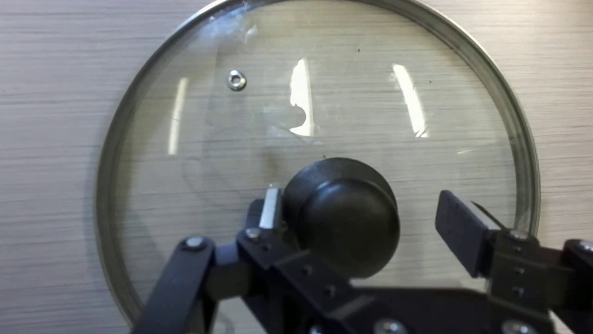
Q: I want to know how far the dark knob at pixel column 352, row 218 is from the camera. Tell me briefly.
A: Roughly 154 millimeters.
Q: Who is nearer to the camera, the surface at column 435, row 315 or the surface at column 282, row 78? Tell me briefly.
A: The surface at column 435, row 315, I think.
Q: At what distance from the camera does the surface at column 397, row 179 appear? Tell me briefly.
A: Depth: 207 millimeters.
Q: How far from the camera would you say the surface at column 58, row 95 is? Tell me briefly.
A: Looks like 185 millimeters.
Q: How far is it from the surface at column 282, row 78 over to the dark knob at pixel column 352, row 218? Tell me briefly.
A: It comes to 91 millimeters.
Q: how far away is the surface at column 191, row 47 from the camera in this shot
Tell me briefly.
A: Roughly 188 millimeters.
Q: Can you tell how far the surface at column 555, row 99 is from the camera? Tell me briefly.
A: 210 millimeters, roughly.
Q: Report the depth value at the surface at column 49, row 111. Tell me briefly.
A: The surface at column 49, row 111 sits about 186 millimeters away.
